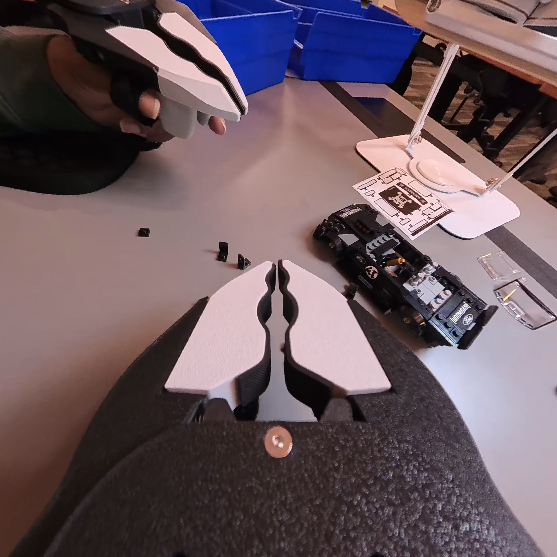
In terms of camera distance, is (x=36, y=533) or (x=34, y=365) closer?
(x=36, y=533)

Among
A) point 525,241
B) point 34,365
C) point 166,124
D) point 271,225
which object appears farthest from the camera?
point 525,241

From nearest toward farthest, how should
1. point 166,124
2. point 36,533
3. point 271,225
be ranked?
point 36,533
point 166,124
point 271,225

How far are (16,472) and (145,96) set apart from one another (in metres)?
0.239

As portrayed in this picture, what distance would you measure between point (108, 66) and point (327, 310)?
0.212 m

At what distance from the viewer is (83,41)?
0.473ft

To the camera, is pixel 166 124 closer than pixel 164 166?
Yes

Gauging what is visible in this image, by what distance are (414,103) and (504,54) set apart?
10.627 feet

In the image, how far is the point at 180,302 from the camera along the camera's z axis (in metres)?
0.188

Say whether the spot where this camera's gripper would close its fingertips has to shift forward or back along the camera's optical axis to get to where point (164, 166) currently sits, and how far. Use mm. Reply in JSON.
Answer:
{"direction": "forward", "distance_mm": 133}

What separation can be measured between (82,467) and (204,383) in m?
0.028

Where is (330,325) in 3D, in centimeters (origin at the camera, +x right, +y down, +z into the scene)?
(1.9, 1.7, 8.4)

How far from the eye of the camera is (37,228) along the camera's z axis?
204 mm

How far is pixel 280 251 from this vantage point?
0.234 metres

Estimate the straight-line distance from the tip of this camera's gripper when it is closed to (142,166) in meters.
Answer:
0.238

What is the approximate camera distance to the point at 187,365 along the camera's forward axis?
0.230ft

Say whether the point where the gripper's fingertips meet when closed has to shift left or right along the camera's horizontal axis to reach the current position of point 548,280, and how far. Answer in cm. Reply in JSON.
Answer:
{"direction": "right", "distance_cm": 31.8}

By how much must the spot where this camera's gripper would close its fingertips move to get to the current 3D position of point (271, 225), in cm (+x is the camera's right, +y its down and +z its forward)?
(-0.8, -4.9, 10.8)

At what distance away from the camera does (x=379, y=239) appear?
0.753 feet

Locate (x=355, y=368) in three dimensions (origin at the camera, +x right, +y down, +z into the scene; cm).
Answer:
(2.3, 2.7, 6.9)

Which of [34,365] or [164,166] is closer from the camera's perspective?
[34,365]

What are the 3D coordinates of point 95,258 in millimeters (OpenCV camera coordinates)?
(-155, -17, 198)

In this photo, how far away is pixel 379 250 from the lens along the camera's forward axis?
0.219 m

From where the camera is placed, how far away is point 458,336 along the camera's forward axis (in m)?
0.180

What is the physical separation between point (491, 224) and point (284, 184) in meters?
0.283

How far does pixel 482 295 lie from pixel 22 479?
37.8 cm

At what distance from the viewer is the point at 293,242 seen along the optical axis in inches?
9.60
